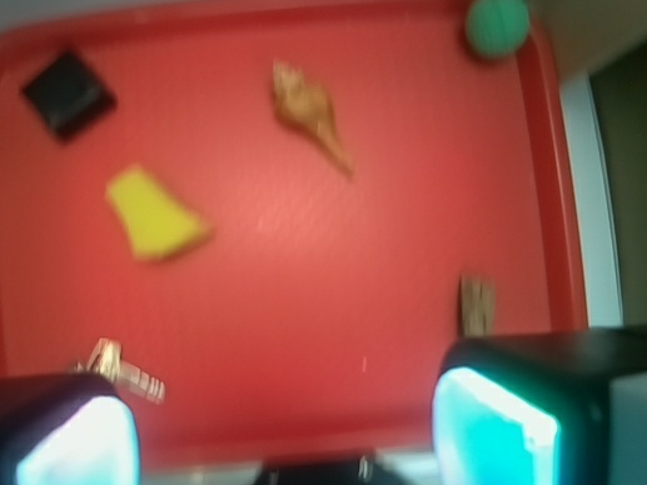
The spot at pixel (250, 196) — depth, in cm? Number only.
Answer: 27.6
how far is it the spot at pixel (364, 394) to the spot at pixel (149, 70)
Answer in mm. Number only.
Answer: 265
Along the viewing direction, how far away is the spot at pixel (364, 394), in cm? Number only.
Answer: 27.7
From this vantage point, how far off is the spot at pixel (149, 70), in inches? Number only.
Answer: 10.7
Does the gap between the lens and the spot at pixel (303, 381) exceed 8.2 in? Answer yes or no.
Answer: Yes.
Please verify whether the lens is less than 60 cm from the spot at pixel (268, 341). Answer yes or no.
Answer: Yes.
